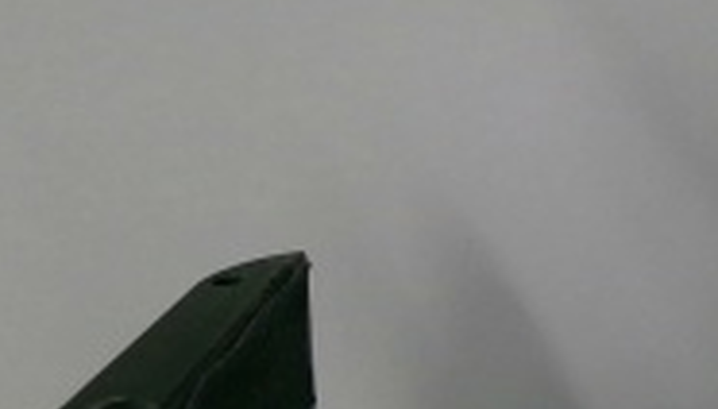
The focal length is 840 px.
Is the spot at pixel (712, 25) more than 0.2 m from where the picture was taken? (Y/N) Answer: N.
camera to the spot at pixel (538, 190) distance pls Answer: 0.134 m, roughly.
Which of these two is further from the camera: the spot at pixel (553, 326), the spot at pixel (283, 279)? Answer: Farther: the spot at pixel (553, 326)
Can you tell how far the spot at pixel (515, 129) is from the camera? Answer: Looks like 0.139 m.
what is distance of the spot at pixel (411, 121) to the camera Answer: Around 0.146 m.
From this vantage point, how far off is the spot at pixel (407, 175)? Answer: 0.143 m from the camera.
